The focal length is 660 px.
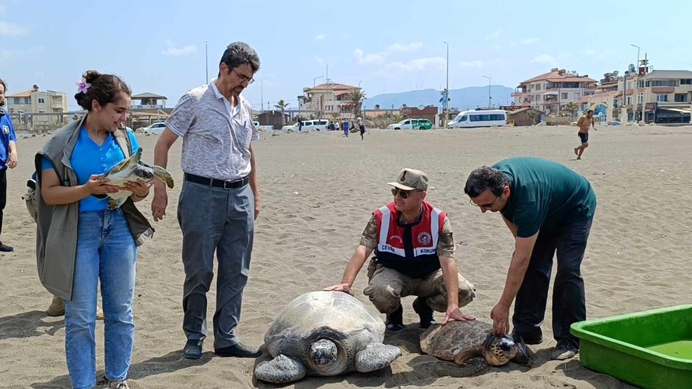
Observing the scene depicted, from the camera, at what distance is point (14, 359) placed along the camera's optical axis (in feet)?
14.0

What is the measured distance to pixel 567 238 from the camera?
4409 millimetres

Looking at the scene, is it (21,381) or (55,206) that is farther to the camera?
(21,381)

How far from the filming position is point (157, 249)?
740 cm

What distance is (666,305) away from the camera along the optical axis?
5464mm

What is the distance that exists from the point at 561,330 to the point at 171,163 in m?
15.4

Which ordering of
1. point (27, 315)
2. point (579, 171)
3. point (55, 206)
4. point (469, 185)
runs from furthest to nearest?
1. point (579, 171)
2. point (27, 315)
3. point (469, 185)
4. point (55, 206)

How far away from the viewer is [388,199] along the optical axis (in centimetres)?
1025

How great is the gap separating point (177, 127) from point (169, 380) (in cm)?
152

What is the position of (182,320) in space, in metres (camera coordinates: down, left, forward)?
(0.99, 1.29, 5.17)

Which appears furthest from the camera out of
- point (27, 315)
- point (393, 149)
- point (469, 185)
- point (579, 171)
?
point (393, 149)

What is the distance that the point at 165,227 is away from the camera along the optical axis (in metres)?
8.52

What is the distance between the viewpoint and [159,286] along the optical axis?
19.9ft

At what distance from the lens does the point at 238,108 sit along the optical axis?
4.22 meters

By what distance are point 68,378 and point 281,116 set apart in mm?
62078

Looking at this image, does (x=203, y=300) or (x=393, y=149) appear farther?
(x=393, y=149)

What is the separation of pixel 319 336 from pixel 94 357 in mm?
1279

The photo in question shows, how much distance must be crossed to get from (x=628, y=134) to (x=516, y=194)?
32.9m

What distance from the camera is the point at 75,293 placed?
3200mm

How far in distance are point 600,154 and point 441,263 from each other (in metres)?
16.7

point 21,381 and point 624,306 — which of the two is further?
point 624,306

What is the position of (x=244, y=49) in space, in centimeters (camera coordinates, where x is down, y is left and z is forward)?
(-87, 61, 398)

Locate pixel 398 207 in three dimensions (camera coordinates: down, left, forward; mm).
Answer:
(85, -352, 4443)
